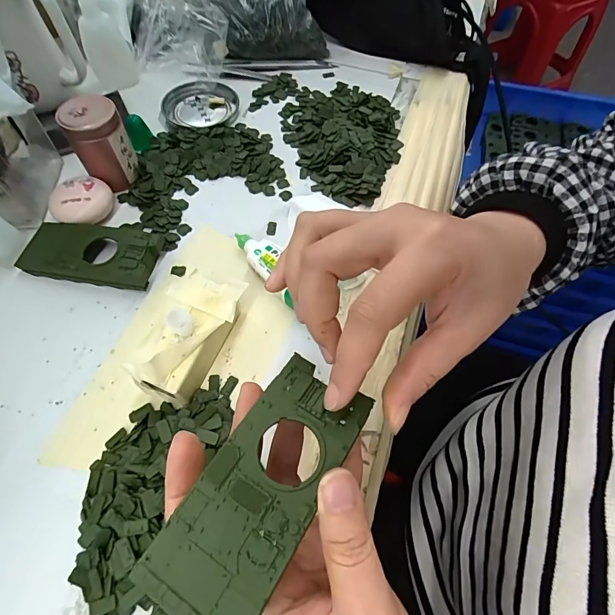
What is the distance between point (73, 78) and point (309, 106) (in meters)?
0.239

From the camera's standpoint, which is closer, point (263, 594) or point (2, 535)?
point (263, 594)

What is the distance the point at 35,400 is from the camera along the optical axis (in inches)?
9.74

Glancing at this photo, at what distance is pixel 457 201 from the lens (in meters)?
0.244

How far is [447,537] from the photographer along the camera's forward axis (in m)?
0.316

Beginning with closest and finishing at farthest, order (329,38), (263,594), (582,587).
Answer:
1. (263,594)
2. (582,587)
3. (329,38)

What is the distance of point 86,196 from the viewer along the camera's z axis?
0.999 feet

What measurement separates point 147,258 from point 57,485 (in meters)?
0.159

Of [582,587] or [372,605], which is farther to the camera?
[582,587]

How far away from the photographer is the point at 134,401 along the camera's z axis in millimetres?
247

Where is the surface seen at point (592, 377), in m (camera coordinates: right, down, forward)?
(0.152, 0.037, 0.198)

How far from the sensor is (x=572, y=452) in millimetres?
191

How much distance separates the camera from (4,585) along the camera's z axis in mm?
201

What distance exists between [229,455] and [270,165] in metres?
0.281

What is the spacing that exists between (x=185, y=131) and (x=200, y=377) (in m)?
0.261

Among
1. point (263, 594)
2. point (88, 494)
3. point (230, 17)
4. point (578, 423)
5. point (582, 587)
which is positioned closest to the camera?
point (263, 594)

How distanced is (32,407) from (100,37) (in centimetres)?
36.2

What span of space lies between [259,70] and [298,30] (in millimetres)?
61

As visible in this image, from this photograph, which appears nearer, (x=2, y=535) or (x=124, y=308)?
(x=2, y=535)

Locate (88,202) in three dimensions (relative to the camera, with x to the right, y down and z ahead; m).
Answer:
(-0.179, -0.086, 0.304)

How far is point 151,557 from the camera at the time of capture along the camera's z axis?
0.434 ft

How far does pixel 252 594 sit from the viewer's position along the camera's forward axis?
5.04 inches

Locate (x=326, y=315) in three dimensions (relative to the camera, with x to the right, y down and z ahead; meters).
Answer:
(0.008, 0.003, 0.158)
